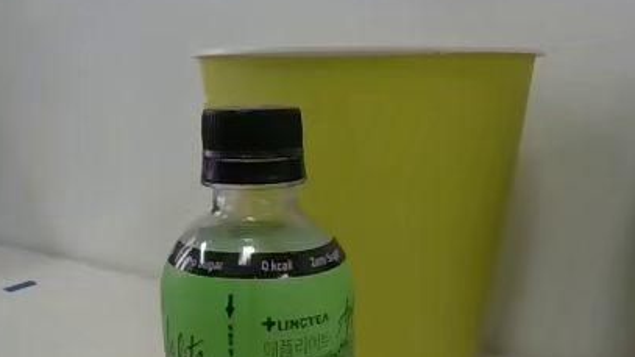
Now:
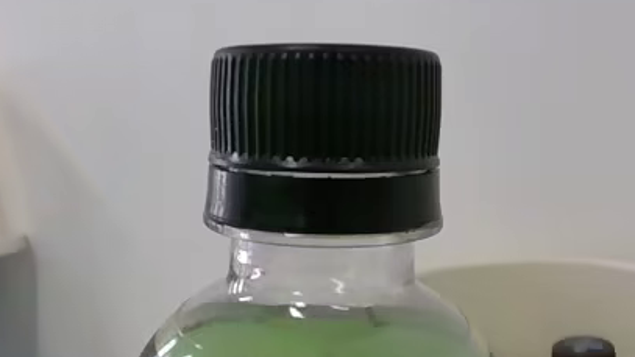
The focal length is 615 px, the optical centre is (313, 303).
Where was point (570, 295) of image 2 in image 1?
hidden
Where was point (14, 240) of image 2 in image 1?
out of view
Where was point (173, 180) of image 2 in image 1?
out of view
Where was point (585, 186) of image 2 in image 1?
out of view
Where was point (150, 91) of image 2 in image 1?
out of view
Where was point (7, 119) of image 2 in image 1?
out of view
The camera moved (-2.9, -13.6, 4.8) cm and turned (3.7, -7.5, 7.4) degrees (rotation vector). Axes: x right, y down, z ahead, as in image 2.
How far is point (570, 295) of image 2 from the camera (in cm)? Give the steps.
In image 1: hidden, so can't triangulate
Estimated depth: about 37.8 cm
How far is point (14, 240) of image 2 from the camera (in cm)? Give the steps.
In image 1: out of view, so can't triangulate
Estimated depth: about 82.4 cm
